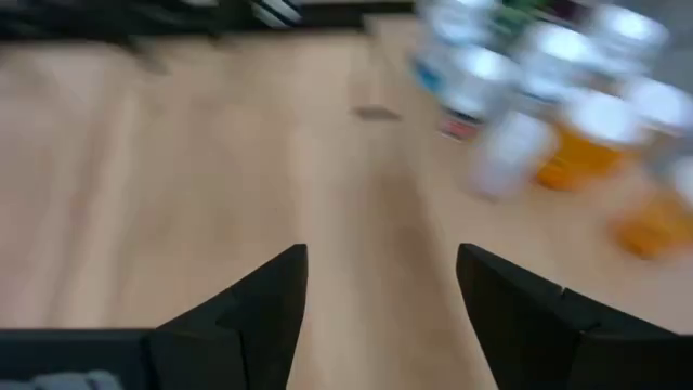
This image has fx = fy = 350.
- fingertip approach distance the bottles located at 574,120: 22.3 centimetres.
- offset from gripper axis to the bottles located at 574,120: Right 19.3 centimetres, up 1.0 centimetres.
